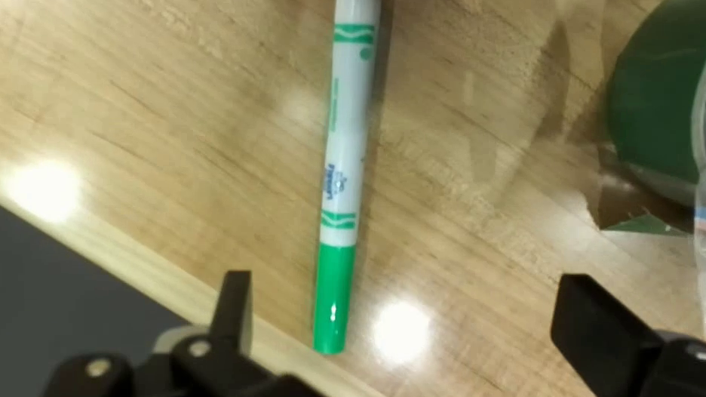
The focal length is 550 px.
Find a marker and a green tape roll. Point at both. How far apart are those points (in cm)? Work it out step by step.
Marker: pixel (345, 171), depth ≈ 20.2 cm
Green tape roll: pixel (655, 104), depth ≈ 16.9 cm
Offset in the image plane ≈ 9.4 cm
Depth offset = 20.2 − 16.9 = 3.3 cm
Straight-line distance = √(offset in the image plane² + depth offset²) = √(9.4² + 3.3²) = 10.0 cm
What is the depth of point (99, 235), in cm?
23.5
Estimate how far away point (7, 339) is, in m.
0.259
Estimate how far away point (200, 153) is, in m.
0.220
